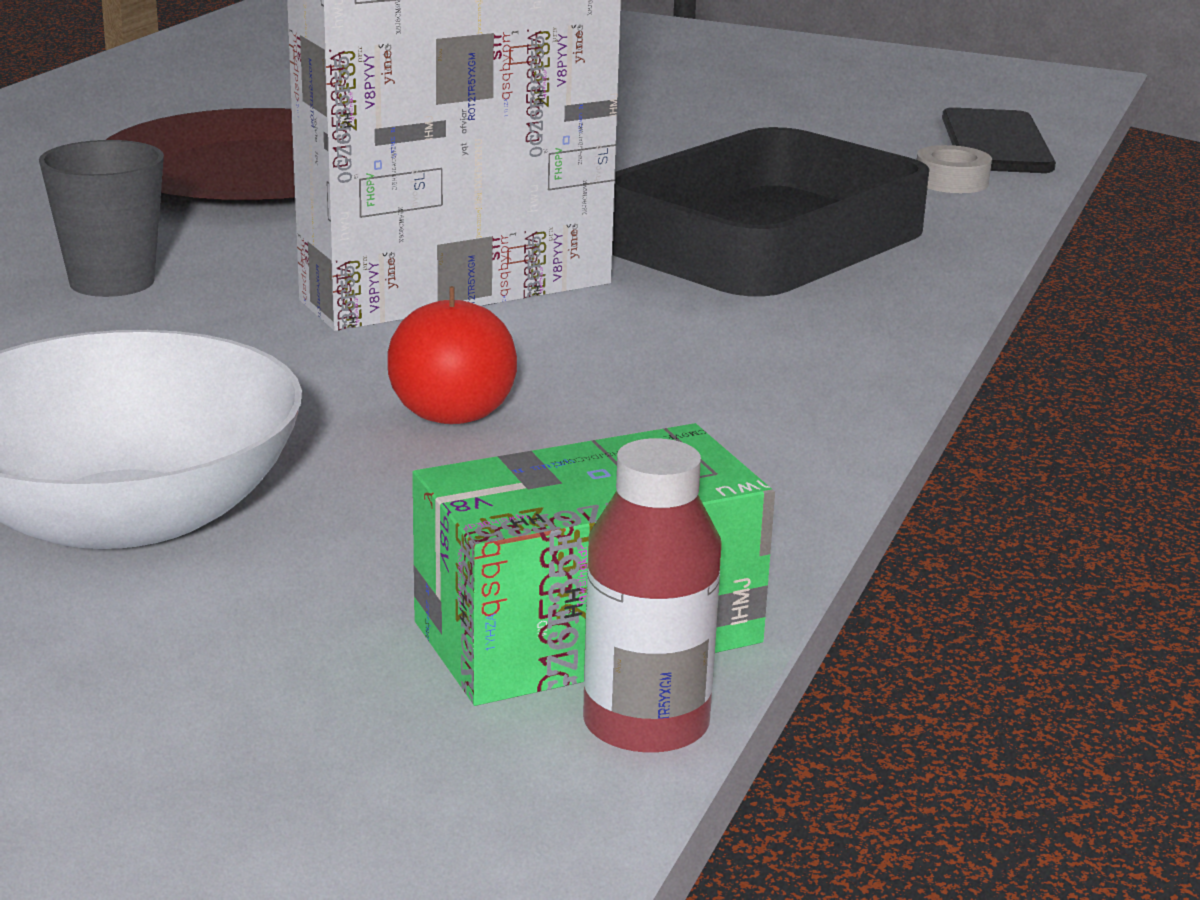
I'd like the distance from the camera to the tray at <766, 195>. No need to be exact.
~131 centimeters
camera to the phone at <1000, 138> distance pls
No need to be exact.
~144 centimeters
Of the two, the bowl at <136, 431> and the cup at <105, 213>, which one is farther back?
The cup
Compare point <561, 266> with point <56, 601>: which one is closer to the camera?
Point <56, 601>
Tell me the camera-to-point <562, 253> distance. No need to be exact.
~113 centimeters
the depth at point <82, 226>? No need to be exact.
~109 centimeters
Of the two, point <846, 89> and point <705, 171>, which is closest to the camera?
Point <705, 171>
